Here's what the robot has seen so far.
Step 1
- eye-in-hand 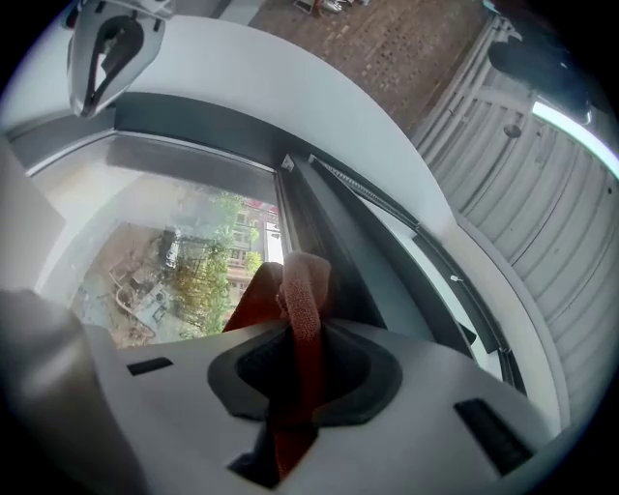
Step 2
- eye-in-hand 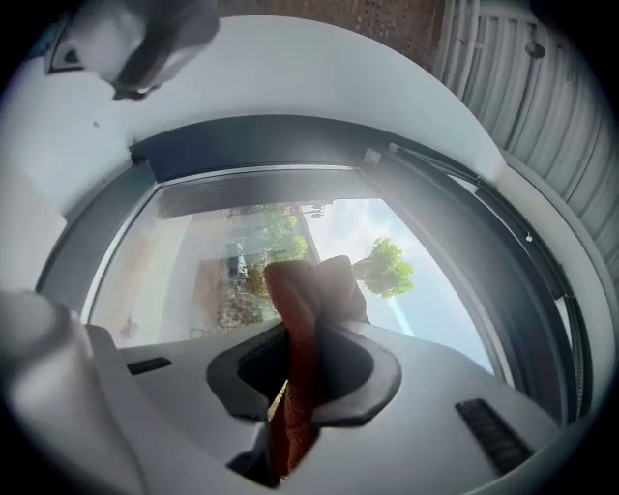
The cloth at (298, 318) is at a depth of four inches.
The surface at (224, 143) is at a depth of eleven inches.
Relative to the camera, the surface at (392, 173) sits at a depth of twelve inches.
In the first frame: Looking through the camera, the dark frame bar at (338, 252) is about five inches away.
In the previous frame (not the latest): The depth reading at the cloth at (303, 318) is four inches.
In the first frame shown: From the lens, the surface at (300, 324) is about three inches away.
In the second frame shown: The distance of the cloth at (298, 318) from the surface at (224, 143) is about fifteen inches.
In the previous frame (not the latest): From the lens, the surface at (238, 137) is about thirteen inches away.
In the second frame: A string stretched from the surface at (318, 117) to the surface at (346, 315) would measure sixteen inches.
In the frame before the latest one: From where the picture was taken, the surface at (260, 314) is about four inches away.
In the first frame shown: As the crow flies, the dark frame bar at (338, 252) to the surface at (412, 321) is three inches.
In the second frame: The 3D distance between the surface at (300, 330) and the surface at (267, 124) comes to sixteen inches.
